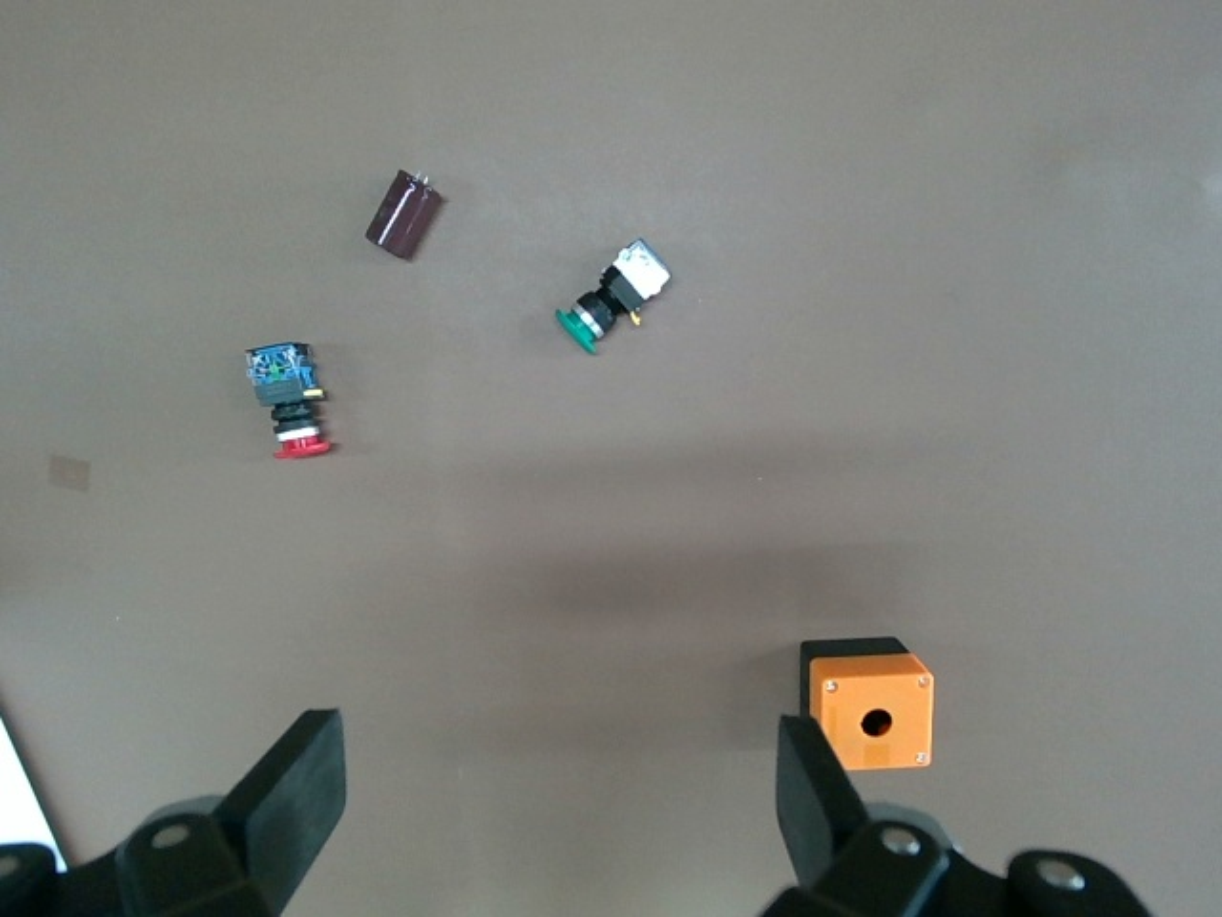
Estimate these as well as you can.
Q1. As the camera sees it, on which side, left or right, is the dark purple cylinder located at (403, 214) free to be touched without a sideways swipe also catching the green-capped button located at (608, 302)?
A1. left

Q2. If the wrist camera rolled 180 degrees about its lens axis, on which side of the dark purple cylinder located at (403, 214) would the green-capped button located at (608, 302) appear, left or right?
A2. left

